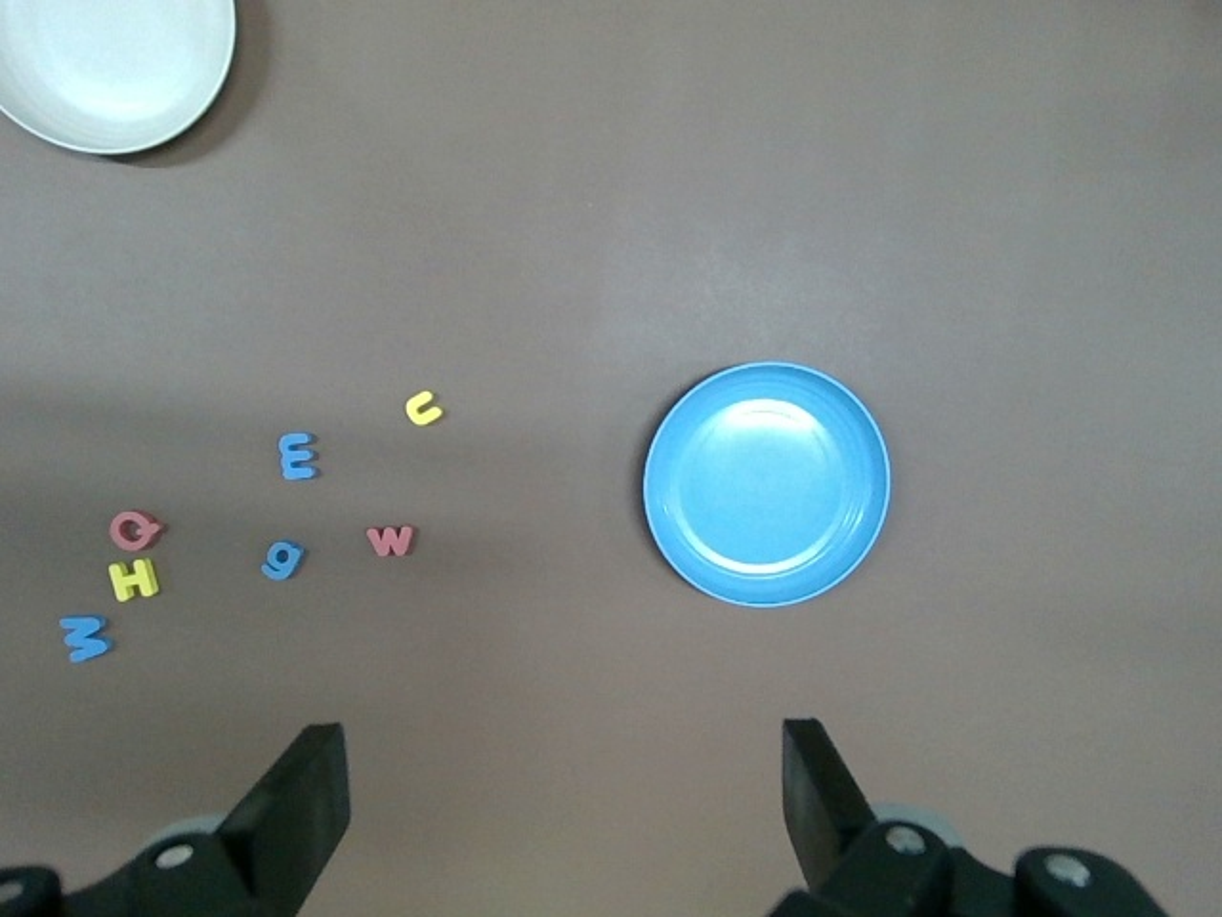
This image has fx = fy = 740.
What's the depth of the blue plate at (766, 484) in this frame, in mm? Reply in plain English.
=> The distance from the camera to the blue plate at (766, 484) is 604 mm.
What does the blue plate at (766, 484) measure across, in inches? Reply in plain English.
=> The true width of the blue plate at (766, 484) is 7.8 in.
